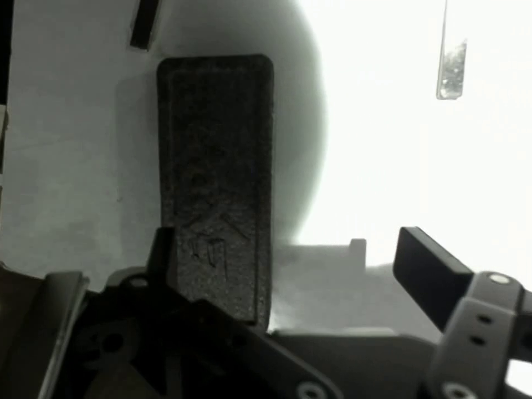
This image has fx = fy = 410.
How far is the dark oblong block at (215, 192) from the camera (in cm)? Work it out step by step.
Real span: about 4.9 cm
Endpoints: (160, 192), (271, 192)
Apparent span = 271 - 160 = 111 px
Depth = focal length * real span / apparent span = 410 * 4.9 / 111 = 18.1 cm
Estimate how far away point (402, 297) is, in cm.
19.8
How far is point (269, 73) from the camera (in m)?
0.166
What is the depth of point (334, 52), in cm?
18.7
